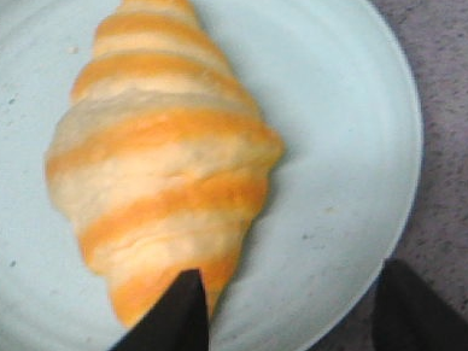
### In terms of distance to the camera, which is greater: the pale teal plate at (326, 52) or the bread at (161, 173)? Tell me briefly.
The pale teal plate is the farther one.

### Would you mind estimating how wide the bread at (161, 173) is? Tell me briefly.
3.1 in

